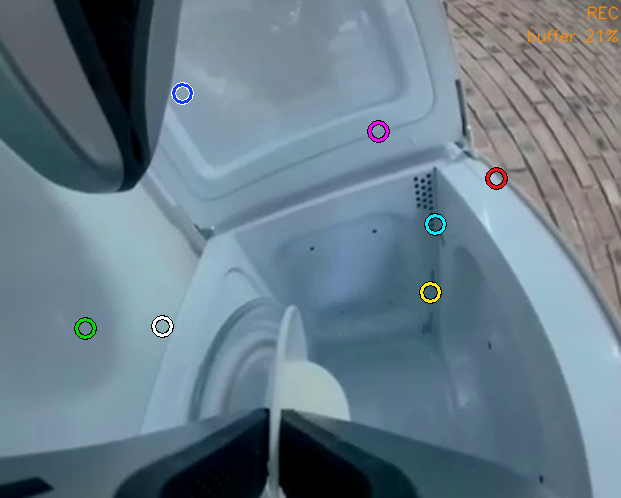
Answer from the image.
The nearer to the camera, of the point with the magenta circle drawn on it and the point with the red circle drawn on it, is the point with the red circle drawn on it.
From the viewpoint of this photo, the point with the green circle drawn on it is 0.11 meters away.
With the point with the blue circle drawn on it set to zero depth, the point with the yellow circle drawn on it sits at 0.11 meters.
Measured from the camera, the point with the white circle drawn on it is 0.16 meters away.
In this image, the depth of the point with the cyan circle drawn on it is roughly 0.20 meters.
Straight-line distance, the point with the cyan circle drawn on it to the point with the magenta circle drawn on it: 0.09 meters.
